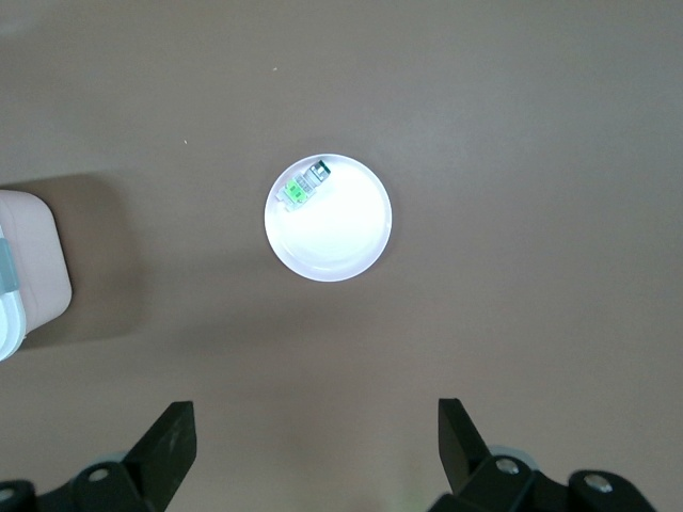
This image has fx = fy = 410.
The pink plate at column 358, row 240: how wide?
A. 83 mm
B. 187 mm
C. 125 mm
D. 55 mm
B
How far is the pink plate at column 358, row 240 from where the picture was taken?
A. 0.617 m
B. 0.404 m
A
